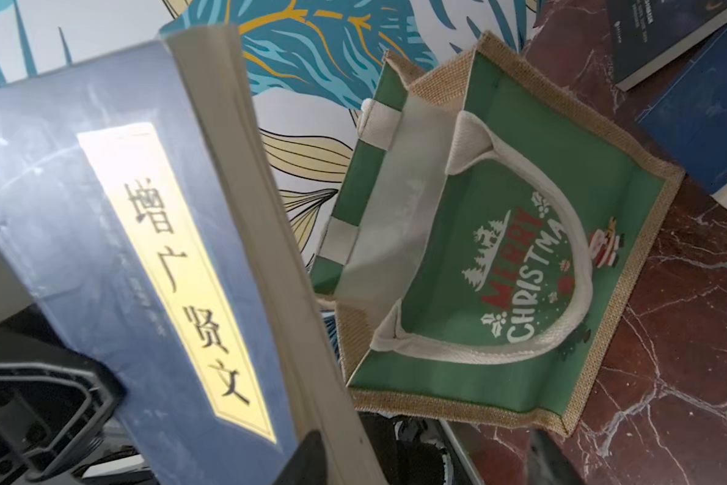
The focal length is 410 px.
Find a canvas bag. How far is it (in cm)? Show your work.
Pixel: (503, 203)
Endpoints: (405, 413), (548, 82)
Size in the image = √((548 - 405)² + (413 - 82)²) = 361 px
True size ≈ 25.0 cm
Depth = focal length × true size / size in the image = 410 × 25.0 / 361 = 28.4 cm
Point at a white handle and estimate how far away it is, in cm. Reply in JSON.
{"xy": [474, 142], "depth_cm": 26.4}
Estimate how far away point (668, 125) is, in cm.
38.6
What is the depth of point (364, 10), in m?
0.602
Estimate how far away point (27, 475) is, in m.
0.191
